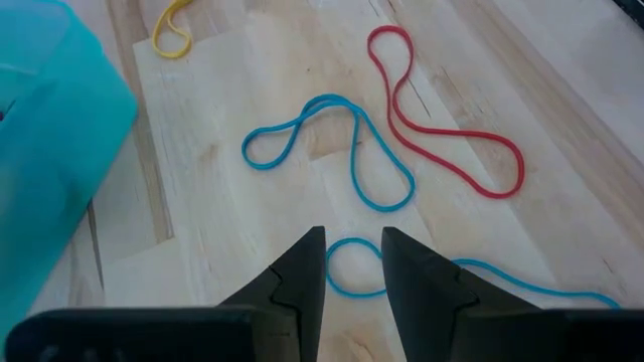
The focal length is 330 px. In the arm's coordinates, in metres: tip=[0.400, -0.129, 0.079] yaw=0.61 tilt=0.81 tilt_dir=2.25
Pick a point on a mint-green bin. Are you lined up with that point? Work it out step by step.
Mint-green bin: pixel (67, 102)
Where the gripper would land if lowered straight down: (354, 276)
Gap right in the image ≈ -0.141 m
Gap up in the image ≈ 0.078 m
Image right, in the arm's axes = (cos(yaw), sin(yaw)) = (cos(0.61), sin(0.61)) = (0.820, 0.573)
Image up, in the arm's axes = (-sin(yaw), cos(yaw)) = (-0.573, 0.820)
Move = gap right × image right + gap up × image up = -0.141 × (0.820, 0.573) + 0.078 × (-0.573, 0.820) = (-0.160, -0.017) m
Target = tip + move = (0.400, -0.129) + (-0.160, -0.017) = (0.240, -0.146) m
Length of the move = √((-0.160)² + (-0.017)²) = 0.161 m
Lined up (within 0.02 m)? 0.161 ≥ 0.02, so no
